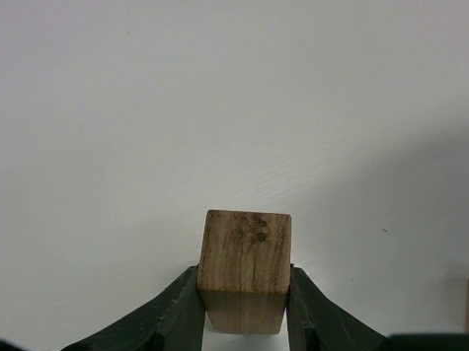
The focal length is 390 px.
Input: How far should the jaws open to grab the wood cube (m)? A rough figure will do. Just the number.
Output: 0.03
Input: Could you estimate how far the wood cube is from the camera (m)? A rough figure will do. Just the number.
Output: 0.13
